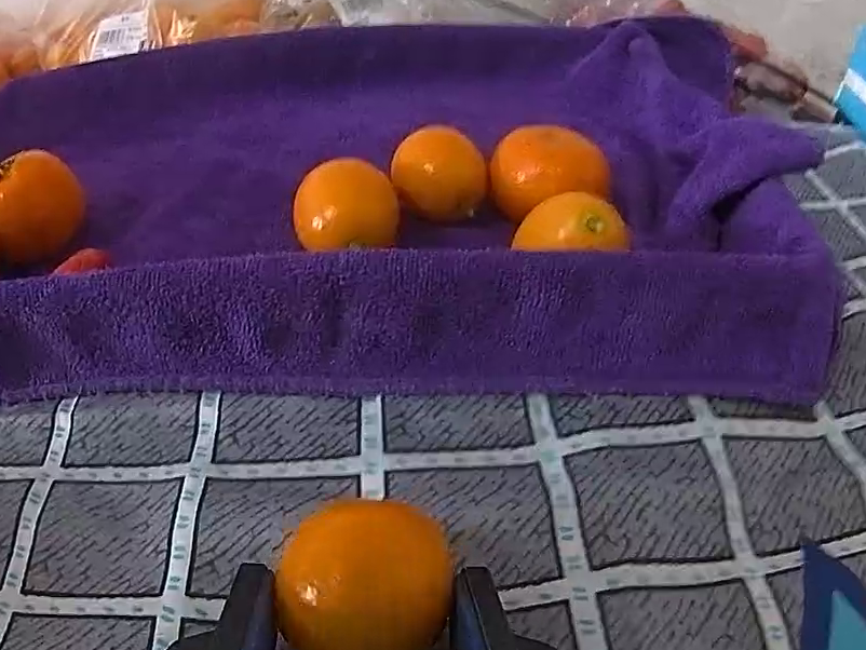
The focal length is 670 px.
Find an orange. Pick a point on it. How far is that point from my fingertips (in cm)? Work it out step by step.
Where the fingertips would meet: pixel (368, 601), depth ≈ 12.9 cm
Orange: pixel (365, 570), depth ≈ 10.3 cm
Forward = object depth − fingertip depth = 10.3 − 12.9 = -2.6 cm
Right of the fingertips ≈ -0.1 cm
Down from the fingertips ≈ -1.2 cm
Straight-line distance = √(forward² + right² + down²) = √((-2.6)² + (-0.1)² + (-1.2)²) = 2.9 cm
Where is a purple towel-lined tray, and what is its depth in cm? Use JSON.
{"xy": [191, 147], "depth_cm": 27.4}
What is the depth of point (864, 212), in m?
0.214
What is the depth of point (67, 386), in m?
0.171
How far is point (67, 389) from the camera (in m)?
0.173
